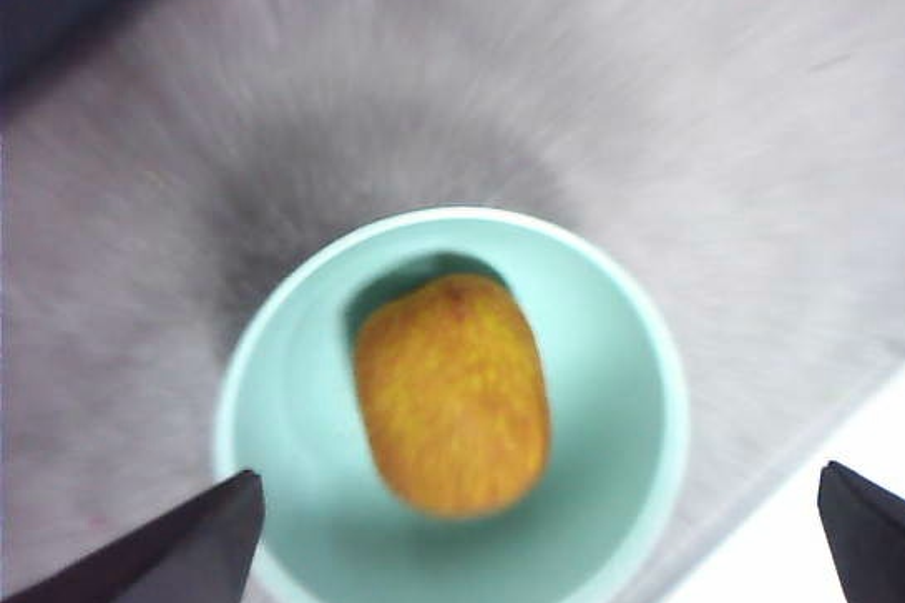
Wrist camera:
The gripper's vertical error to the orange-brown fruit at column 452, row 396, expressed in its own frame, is 2.4 centimeters down.
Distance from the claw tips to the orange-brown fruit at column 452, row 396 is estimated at 8.5 centimeters.
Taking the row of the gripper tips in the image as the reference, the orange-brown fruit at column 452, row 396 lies above it.
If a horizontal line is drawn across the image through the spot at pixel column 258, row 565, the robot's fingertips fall above it.
